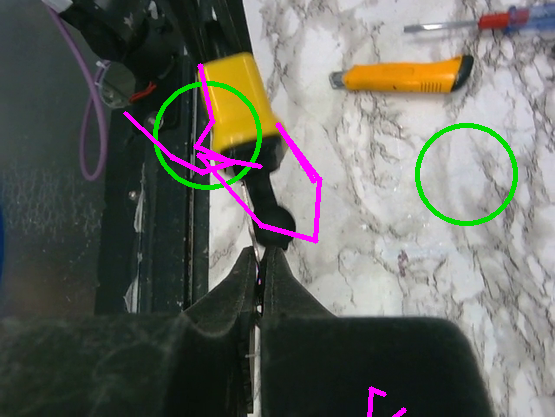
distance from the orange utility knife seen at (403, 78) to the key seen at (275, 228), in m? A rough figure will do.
0.27 m
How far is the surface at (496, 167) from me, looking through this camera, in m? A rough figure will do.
0.32 m
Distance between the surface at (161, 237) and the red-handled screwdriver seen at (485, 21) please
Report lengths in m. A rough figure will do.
0.42 m
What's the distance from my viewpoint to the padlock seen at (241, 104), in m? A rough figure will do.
0.12 m
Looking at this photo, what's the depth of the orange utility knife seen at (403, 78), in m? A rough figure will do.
0.35 m
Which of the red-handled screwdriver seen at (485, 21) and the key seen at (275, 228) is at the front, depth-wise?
The key
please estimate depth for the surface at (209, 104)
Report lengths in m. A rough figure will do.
0.12 m
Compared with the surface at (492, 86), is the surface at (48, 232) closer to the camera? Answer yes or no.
No
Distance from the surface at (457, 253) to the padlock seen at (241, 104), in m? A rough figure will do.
0.27 m
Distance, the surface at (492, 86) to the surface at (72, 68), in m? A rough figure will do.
0.58 m
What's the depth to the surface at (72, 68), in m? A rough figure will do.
0.53 m
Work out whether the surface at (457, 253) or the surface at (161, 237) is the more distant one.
The surface at (161, 237)
